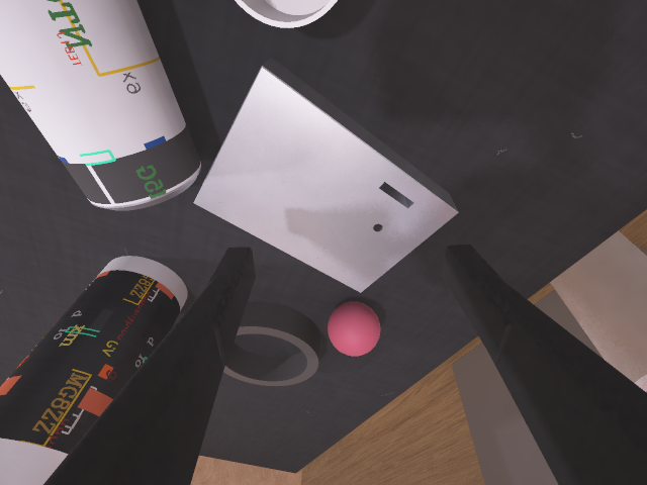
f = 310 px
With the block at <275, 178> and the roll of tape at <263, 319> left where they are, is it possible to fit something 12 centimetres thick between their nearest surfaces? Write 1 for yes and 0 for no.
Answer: 0
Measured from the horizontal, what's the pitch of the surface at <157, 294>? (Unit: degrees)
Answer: 90
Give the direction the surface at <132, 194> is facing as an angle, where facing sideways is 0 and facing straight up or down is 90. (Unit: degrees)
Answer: 70
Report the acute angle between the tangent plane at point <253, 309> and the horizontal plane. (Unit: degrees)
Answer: 90
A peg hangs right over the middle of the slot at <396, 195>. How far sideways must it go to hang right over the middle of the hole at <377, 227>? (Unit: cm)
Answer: 2
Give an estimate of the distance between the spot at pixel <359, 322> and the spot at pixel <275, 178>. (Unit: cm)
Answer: 12
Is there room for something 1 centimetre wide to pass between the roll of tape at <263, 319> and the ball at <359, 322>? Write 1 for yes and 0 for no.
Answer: 1
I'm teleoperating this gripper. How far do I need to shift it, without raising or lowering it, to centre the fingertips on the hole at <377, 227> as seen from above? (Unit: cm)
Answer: 3
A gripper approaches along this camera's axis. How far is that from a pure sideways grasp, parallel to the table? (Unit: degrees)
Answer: 50
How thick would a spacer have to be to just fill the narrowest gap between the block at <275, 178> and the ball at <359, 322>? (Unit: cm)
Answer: 2
